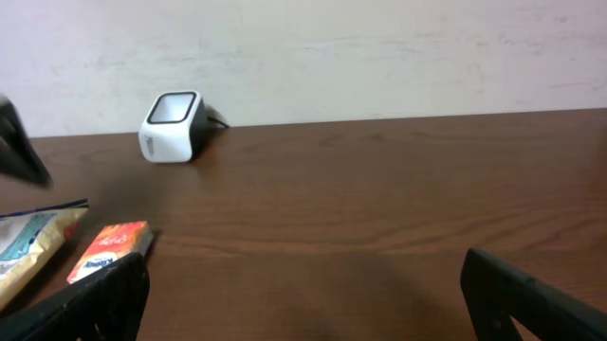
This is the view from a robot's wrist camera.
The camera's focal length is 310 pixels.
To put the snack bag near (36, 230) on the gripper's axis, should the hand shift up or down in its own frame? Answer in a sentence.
Shift down.
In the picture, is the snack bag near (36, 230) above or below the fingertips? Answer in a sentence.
In the picture, the snack bag near (36, 230) is above the fingertips.
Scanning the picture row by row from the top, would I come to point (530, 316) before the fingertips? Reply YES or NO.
NO.
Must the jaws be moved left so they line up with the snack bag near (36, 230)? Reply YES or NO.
YES
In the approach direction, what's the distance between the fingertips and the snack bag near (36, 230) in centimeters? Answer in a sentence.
That'd be 19.0 centimeters.
